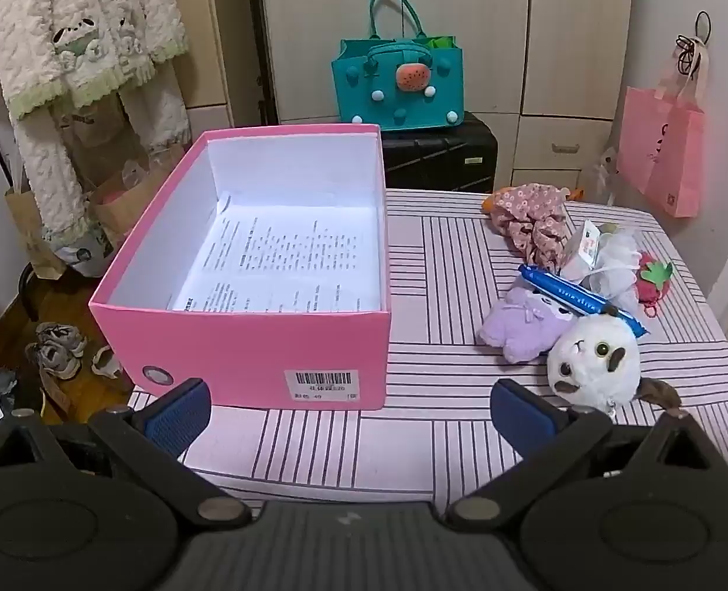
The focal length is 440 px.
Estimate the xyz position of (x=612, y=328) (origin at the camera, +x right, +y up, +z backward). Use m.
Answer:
(0.182, -0.025, -0.283)

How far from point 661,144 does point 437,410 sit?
3.182 ft

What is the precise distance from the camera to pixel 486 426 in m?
0.311

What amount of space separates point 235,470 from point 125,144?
4.207 ft

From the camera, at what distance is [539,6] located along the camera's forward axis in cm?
92.0

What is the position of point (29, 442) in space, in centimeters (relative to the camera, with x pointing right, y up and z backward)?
(-6.8, -3.1, -6.7)

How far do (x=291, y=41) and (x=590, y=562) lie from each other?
1.176 metres

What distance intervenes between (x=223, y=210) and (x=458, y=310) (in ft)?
1.014

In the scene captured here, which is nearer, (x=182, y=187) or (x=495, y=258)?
(x=182, y=187)

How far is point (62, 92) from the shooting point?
2.097 ft

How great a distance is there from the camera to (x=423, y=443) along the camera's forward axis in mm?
303

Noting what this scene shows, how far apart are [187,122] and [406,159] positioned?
70.3cm

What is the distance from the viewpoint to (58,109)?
0.709 meters

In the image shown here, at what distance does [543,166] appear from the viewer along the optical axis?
1.278 meters

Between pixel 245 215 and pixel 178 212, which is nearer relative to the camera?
pixel 178 212

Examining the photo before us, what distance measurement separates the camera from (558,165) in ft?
4.191

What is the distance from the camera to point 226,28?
106.5 centimetres

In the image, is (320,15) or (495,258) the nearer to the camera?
(495,258)

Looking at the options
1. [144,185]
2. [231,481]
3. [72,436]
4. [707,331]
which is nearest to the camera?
[72,436]

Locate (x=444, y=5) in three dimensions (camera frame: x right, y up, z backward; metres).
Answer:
(0.214, 0.739, -0.929)

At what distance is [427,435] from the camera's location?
12.13 inches

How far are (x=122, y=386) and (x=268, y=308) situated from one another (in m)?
0.952

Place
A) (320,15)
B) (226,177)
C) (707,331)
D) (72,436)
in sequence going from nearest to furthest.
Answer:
(72,436)
(707,331)
(226,177)
(320,15)
